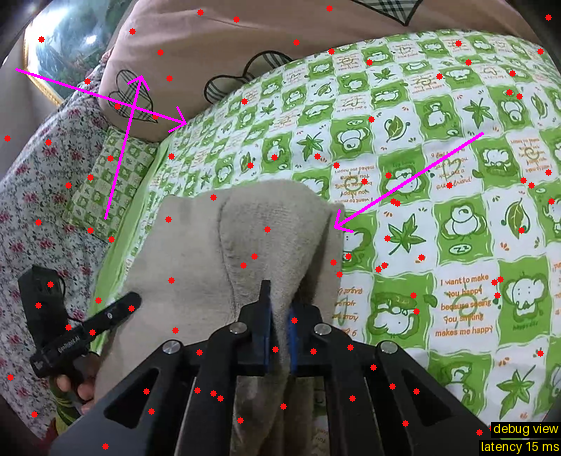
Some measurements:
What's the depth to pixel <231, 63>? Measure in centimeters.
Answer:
The distance between the lens and pixel <231, 63> is 28.5 cm.
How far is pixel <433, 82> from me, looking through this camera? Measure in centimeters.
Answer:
The z-distance from the camera to pixel <433, 82> is 12.7 cm.
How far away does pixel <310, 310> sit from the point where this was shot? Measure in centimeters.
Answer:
Pixel <310, 310> lies at roughly 9.4 cm from the camera.
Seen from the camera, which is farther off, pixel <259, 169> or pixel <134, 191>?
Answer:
Between pixel <259, 169> and pixel <134, 191>, the more distant from the lens is pixel <134, 191>.
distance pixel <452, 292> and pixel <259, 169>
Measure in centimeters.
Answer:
Measured point to point, pixel <452, 292> and pixel <259, 169> are 19.7 cm apart.
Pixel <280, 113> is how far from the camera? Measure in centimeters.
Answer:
Pixel <280, 113> lies at roughly 23.3 cm from the camera.
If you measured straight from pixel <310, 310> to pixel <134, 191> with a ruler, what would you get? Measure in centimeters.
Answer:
The segment joining pixel <310, 310> and pixel <134, 191> has a length of 62.3 cm.
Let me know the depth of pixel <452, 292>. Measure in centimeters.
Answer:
The camera sees pixel <452, 292> at a depth of 8.5 cm.
